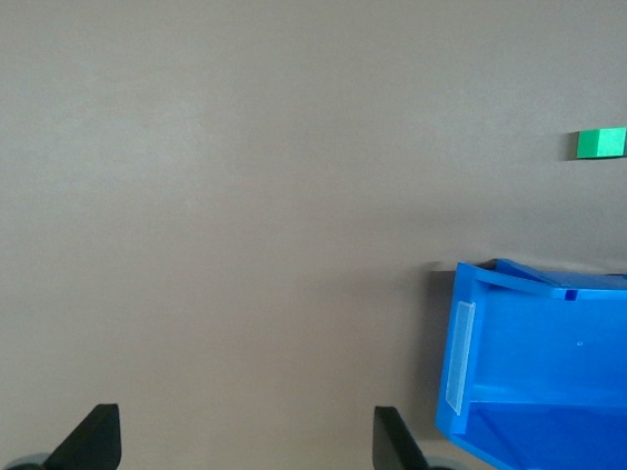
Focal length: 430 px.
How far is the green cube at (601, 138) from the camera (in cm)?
52.6
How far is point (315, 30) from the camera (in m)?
0.53
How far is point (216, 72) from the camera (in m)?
0.55
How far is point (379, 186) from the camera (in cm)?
57.3
